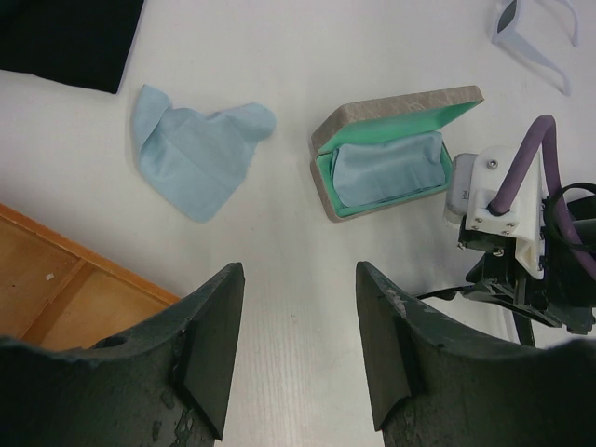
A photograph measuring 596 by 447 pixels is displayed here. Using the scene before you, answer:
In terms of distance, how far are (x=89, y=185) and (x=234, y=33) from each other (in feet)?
0.661

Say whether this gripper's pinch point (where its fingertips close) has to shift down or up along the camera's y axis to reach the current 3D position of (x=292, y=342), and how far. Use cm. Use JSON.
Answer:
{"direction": "down", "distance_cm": 8.0}

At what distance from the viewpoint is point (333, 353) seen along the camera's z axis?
1.024 ft

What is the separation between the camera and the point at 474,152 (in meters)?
0.434

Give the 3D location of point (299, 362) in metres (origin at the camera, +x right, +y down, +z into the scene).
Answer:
(-0.004, 0.116, 0.300)

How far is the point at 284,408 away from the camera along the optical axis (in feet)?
0.941

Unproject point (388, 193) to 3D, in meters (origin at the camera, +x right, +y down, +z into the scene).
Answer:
(0.086, -0.030, 0.370)

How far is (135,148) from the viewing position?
0.293m

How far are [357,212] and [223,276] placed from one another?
23.7 cm

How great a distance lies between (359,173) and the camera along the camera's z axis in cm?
36.0

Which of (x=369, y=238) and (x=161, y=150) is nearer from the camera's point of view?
(x=161, y=150)

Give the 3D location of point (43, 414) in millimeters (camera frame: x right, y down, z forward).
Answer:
(-28, 21, 39)

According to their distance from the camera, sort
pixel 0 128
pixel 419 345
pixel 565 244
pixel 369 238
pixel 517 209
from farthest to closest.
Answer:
pixel 369 238 > pixel 0 128 > pixel 565 244 > pixel 517 209 > pixel 419 345

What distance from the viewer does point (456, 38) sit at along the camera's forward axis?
47.4cm

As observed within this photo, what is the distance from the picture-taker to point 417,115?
1.054 ft

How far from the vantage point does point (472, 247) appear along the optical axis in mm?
215

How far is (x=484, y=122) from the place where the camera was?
0.454 m

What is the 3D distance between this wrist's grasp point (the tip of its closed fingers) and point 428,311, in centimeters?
6.7

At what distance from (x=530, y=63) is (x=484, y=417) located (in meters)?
0.614

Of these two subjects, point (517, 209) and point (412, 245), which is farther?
point (412, 245)

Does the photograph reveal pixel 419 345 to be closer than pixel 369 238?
Yes

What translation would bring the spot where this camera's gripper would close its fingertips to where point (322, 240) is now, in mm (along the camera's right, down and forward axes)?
(20, -3, 186)

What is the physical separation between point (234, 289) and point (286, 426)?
0.688 feet

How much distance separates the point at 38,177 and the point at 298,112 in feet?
0.740

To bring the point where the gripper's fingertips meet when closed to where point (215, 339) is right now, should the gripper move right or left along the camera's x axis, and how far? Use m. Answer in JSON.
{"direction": "left", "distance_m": 0.022}

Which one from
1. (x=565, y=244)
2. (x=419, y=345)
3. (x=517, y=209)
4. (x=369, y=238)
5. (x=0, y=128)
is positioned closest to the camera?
(x=419, y=345)

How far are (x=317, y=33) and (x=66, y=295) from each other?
1.130ft
